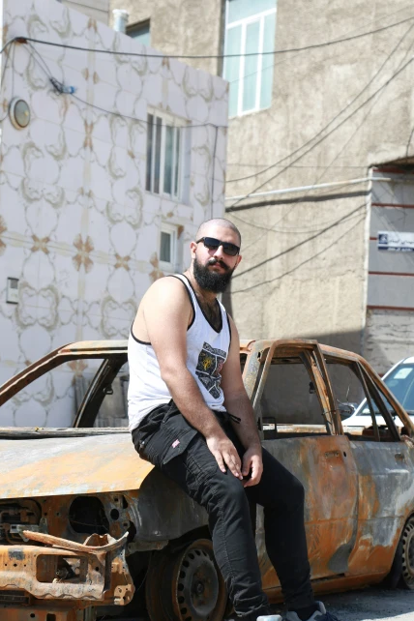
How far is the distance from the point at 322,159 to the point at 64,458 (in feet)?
58.6

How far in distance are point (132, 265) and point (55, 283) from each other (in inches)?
71.7

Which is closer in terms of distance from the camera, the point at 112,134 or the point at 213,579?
the point at 213,579

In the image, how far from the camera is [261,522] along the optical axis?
5.66m

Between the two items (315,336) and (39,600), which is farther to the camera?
(315,336)

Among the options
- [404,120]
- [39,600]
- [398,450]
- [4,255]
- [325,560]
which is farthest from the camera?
[404,120]

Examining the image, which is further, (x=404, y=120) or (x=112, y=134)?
(x=404, y=120)

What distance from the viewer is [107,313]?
17272mm

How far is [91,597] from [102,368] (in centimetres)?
266

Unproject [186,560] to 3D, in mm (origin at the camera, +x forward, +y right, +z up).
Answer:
(5316, -97, -1164)

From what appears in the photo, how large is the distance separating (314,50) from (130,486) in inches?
752

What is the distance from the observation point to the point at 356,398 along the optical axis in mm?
18837

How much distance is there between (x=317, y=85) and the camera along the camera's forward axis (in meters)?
22.8

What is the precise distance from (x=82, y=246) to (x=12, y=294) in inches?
68.0

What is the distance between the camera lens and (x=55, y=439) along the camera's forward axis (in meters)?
5.85

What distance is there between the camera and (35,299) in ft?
52.4

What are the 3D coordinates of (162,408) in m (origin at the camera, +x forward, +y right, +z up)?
(5.15, -0.20, -0.44)

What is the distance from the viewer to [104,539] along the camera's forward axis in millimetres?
4863

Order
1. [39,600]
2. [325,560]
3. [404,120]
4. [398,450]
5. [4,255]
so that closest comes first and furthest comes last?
[39,600], [325,560], [398,450], [4,255], [404,120]

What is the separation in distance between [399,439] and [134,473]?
9.71ft

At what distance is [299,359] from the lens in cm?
663

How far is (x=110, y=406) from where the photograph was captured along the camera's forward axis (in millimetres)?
8076

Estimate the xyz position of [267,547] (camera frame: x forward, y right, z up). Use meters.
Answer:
(5.32, 0.28, -1.10)
